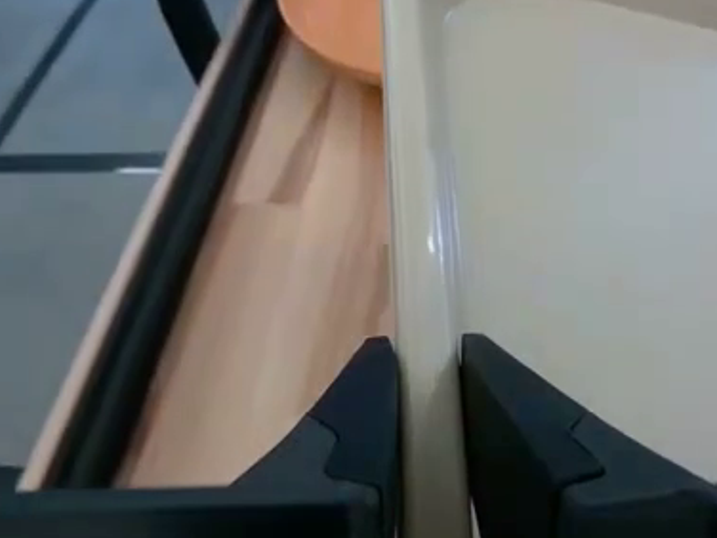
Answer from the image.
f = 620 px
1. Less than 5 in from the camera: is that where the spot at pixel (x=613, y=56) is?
No.
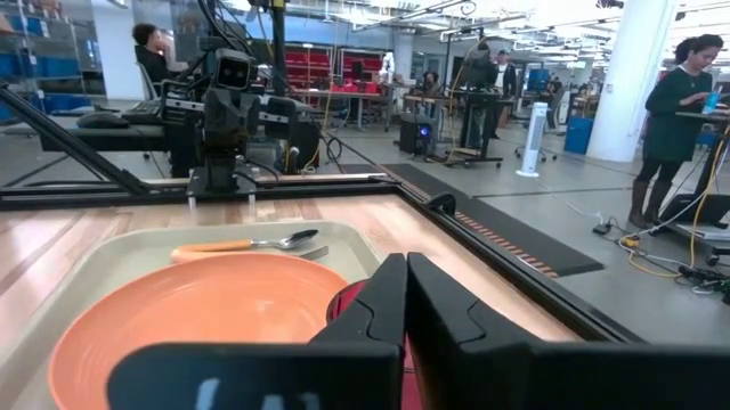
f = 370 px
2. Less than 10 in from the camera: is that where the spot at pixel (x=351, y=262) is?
No.
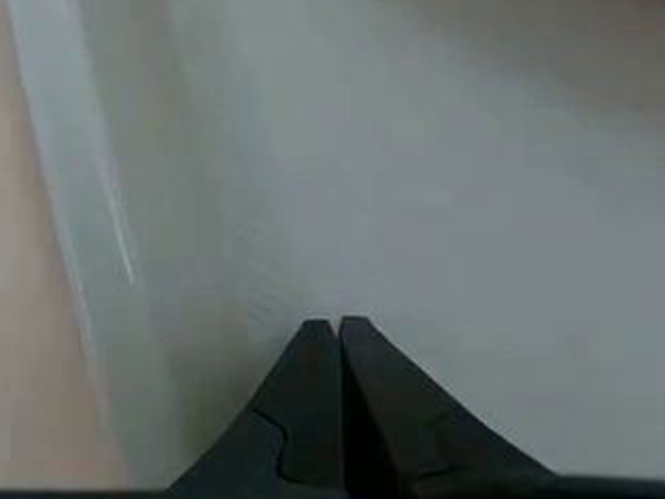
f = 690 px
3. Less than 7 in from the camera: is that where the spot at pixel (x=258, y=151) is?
Yes.
